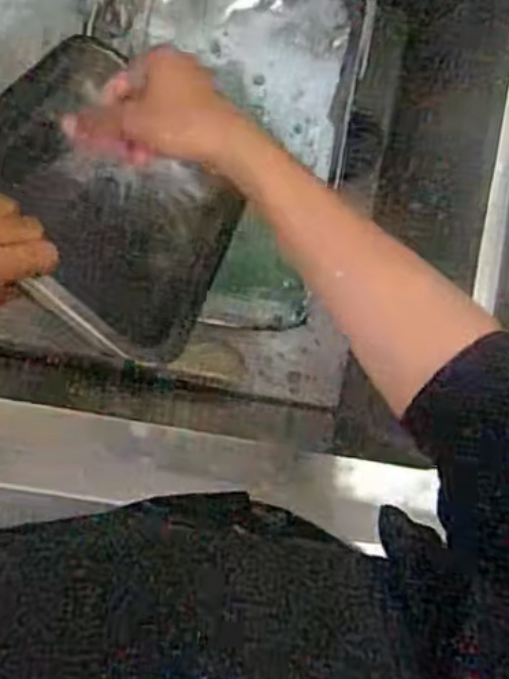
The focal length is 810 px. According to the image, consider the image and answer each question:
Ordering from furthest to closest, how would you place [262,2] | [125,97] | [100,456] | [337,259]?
[262,2] → [100,456] → [125,97] → [337,259]

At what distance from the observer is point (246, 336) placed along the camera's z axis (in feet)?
2.805

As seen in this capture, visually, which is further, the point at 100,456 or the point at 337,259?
the point at 100,456

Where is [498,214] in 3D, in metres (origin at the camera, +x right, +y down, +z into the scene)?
(0.179, -0.092, 0.587)

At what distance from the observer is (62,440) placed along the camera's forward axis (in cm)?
55.9

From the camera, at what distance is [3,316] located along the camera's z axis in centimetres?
78.0

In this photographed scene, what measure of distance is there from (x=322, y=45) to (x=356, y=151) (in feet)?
0.386

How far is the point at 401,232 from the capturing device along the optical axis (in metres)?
0.823

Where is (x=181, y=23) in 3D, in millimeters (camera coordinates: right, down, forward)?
(-77, -329, 813)

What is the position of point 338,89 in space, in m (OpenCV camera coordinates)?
(0.089, -0.263, 0.829)

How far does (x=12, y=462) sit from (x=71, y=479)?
0.041 metres

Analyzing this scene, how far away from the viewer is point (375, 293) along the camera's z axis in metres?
0.428

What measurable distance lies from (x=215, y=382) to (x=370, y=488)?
11.85 inches

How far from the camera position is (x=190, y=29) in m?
0.816

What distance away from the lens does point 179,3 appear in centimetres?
80.5

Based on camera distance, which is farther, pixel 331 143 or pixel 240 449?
pixel 331 143

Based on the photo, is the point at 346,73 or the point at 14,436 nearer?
the point at 14,436

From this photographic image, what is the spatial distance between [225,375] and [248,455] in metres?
0.283

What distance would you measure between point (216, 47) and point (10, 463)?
464mm

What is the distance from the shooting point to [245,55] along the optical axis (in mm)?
826

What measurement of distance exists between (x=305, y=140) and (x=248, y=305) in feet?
0.602

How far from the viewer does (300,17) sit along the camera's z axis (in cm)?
82.1

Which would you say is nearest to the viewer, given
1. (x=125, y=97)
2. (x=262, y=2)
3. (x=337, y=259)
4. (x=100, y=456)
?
(x=337, y=259)
